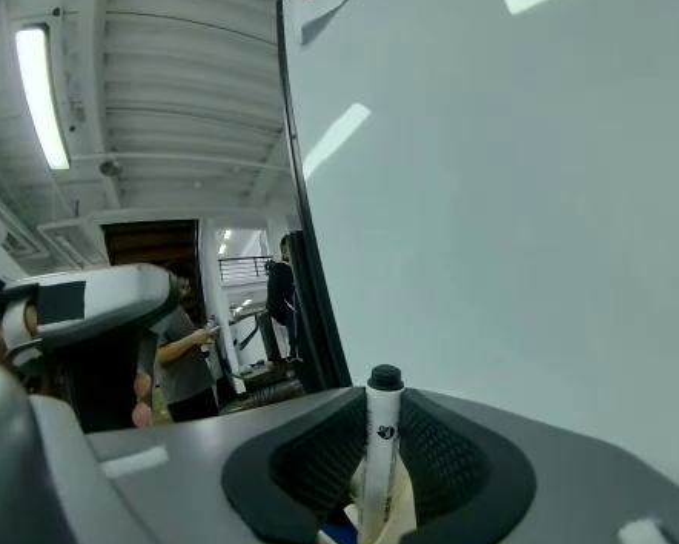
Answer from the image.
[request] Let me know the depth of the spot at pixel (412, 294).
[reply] around 0.143m
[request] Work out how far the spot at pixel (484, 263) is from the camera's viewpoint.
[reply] around 0.105m
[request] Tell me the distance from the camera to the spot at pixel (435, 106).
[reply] around 0.115m
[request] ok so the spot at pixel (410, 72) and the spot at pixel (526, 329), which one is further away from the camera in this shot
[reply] the spot at pixel (410, 72)
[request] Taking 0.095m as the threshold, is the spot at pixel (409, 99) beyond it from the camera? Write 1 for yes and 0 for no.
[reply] 1
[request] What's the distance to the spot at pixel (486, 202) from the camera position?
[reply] around 0.101m
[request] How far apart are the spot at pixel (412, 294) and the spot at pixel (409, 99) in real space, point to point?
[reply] around 0.130m
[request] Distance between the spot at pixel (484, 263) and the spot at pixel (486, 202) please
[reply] around 0.032m
